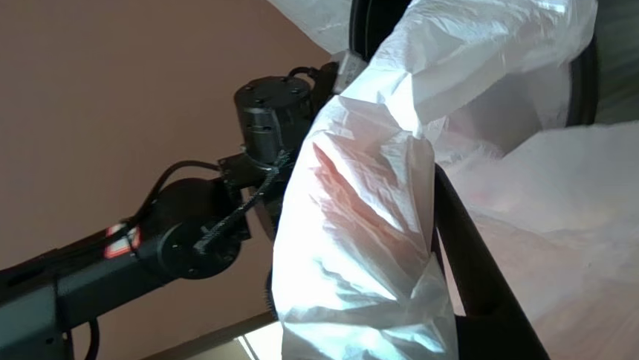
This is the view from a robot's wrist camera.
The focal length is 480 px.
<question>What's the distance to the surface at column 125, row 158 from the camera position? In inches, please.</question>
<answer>25.5 inches</answer>
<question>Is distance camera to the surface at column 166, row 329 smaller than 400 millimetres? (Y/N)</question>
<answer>N</answer>
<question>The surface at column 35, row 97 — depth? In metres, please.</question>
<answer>0.582 metres</answer>
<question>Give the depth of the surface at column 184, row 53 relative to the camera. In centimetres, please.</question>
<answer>66.6 centimetres</answer>
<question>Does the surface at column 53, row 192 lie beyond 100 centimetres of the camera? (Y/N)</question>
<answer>N</answer>
